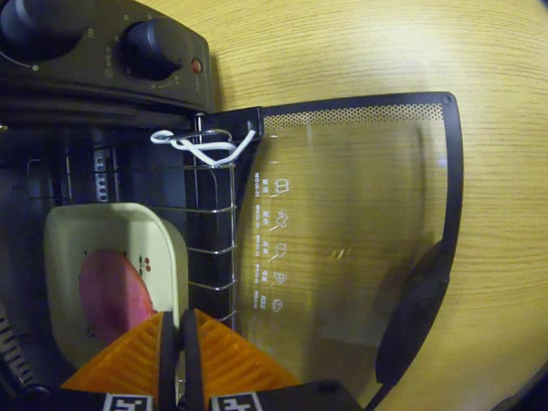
Along the camera's viewing axis, the spot at (x=73, y=51) is 78 mm out.
The 3D distance between the spot at (x=73, y=51) and the spot at (x=304, y=256) comes to 189 mm.
The scene depth at the spot at (x=304, y=256) is 205 mm.
Looking through the camera, the spot at (x=326, y=362) is about 211 mm away.
The spot at (x=354, y=354) and the spot at (x=326, y=362) are 25 mm apart.
The real-world distance between the spot at (x=230, y=127) and the spot at (x=136, y=283) is approximately 118 mm.
The picture puts the spot at (x=297, y=346) at a depth of 219 mm.
